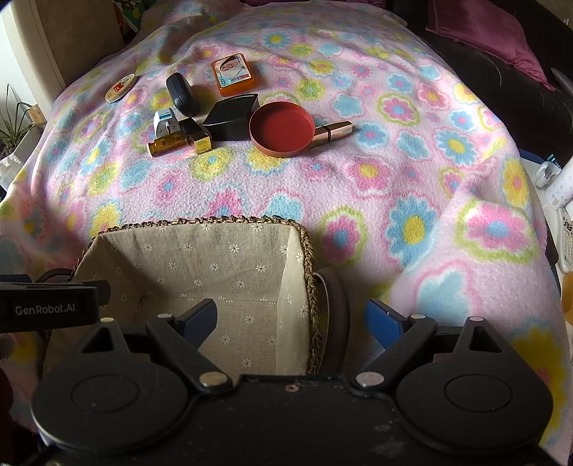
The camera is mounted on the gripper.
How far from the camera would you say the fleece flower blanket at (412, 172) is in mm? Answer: 277
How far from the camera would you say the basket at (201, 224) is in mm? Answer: 232
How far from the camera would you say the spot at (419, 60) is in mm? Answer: 416
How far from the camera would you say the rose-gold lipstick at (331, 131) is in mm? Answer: 312
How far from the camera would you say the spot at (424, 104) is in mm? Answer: 356
